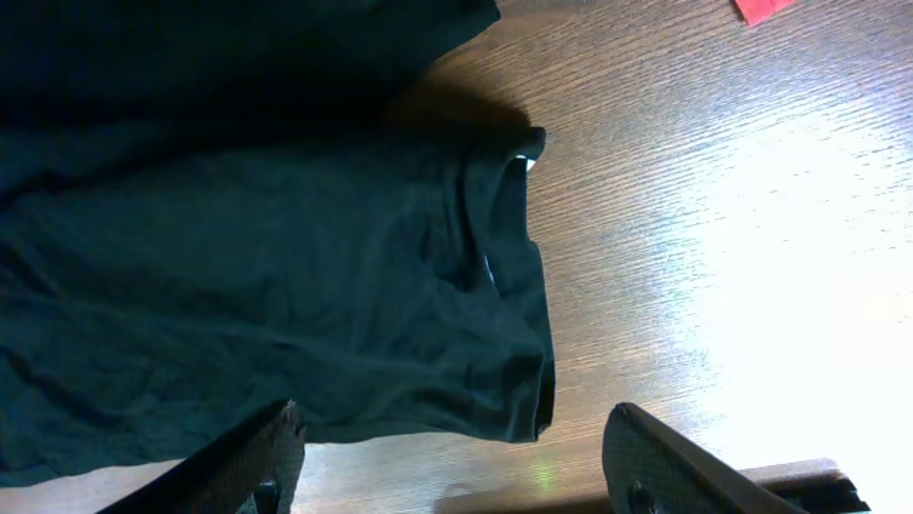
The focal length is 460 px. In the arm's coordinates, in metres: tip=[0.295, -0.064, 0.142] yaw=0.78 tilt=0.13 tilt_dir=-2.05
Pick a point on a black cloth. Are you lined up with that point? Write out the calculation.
Black cloth: pixel (267, 250)
Where the gripper would land: (490, 201)
Offset right in the image ≈ -0.116 m
Offset up in the image ≈ -0.034 m
Image right, in the arm's axes = (cos(yaw), sin(yaw)) = (cos(0.78), sin(0.78)) = (0.711, 0.703)
Image up, in the arm's axes = (-sin(yaw), cos(yaw)) = (-0.703, 0.711)
Move = offset right · image right + offset up · image up = -0.116 · (0.711, 0.703) + (-0.034) · (-0.703, 0.711) = (-0.059, -0.106) m
Target = tip + move = (0.295, -0.064) + (-0.059, -0.106) = (0.236, -0.170) m
Length of the move = √((-0.059)² + (-0.106)²) = 0.121 m
Lined up (within 0.02 m)? 0.121 ≥ 0.02, so no
